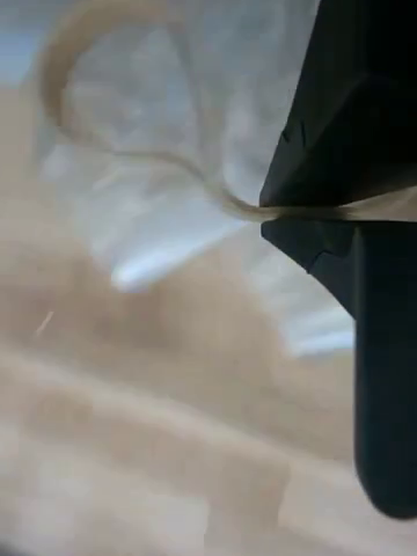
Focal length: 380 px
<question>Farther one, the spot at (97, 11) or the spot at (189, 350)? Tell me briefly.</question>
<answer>That would be the spot at (189, 350).</answer>
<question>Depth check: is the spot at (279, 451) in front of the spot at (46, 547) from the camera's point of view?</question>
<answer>Yes</answer>
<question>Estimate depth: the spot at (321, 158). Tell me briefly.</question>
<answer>Maybe 65 millimeters.</answer>
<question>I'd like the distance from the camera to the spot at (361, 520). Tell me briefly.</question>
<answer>The camera is 182 millimeters from the spot at (361, 520).</answer>
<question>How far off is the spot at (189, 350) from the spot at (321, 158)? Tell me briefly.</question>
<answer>123 millimeters or so.</answer>
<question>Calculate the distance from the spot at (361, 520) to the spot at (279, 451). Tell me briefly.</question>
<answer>Close to 51 millimeters.</answer>
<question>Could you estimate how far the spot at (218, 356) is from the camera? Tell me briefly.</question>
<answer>It's 168 millimeters away.</answer>
